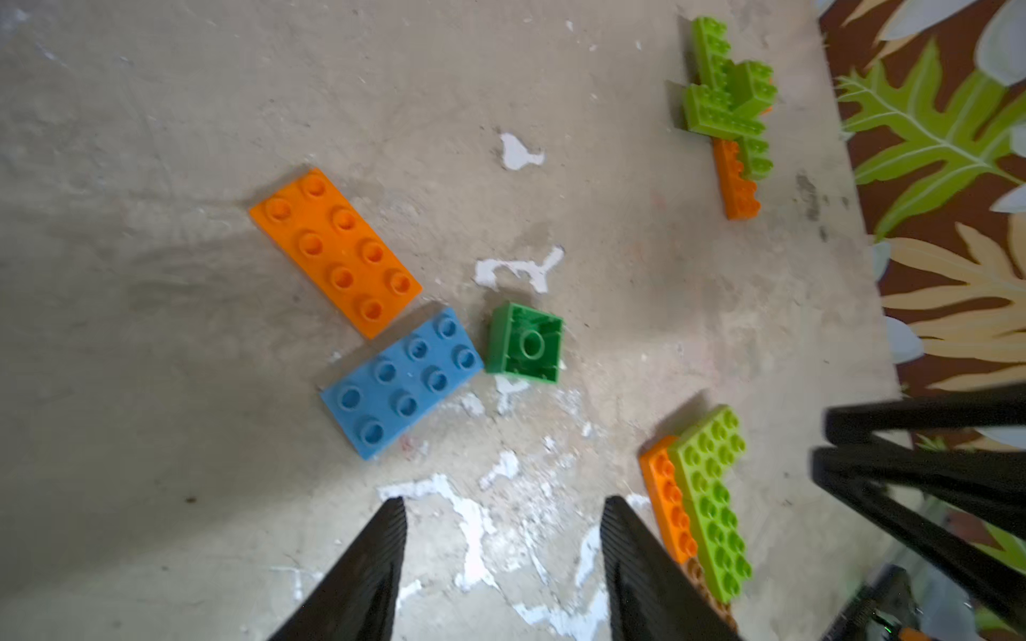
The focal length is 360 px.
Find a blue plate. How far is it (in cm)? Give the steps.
Pixel: (402, 383)
Opposite edges: (341, 428), (470, 340)
Size in the image = √((470 − 341)² + (428 − 340)²) = 156 px
Actual size ≈ 6.3 cm
Distance = focal length × actual size / size in the image = 360 × 6.3 / 156 = 14.5 cm
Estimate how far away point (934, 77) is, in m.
0.464
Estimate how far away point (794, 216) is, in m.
0.379
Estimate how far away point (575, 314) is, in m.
0.216
